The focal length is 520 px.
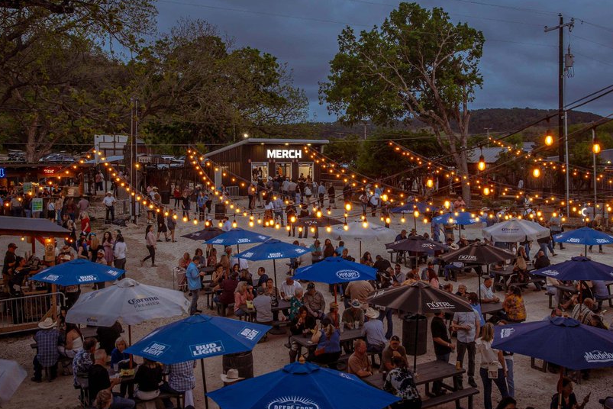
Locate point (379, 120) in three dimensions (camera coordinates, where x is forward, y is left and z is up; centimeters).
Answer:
(4052, -578, 657)

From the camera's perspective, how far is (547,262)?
16.3 m

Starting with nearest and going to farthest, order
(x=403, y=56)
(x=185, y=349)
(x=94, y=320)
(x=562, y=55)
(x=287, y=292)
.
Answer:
(x=185, y=349) < (x=94, y=320) < (x=287, y=292) < (x=562, y=55) < (x=403, y=56)

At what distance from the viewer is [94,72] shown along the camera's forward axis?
109 feet

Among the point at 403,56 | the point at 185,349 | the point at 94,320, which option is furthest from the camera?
the point at 403,56

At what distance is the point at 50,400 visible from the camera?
379 inches

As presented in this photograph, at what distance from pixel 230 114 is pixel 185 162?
1326cm

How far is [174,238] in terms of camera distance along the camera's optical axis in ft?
83.8

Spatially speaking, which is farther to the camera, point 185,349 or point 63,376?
point 63,376

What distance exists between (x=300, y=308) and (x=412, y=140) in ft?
127

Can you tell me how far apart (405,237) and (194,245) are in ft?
34.6

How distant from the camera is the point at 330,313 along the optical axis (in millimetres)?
10924

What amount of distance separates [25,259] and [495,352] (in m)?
14.2

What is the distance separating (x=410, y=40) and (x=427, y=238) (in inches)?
913

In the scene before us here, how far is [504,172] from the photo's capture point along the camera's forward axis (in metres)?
46.1

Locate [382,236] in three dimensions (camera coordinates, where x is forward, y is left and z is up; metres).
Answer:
(16.79, -2.47, -1.01)

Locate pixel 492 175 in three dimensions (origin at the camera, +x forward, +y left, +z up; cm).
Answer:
(4615, -1674, 266)

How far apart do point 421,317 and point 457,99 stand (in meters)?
28.8

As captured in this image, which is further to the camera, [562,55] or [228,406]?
[562,55]

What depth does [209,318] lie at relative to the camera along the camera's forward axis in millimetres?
8106

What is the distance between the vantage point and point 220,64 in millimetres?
33306

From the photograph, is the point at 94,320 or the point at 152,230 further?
the point at 152,230

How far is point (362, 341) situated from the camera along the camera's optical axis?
893 centimetres
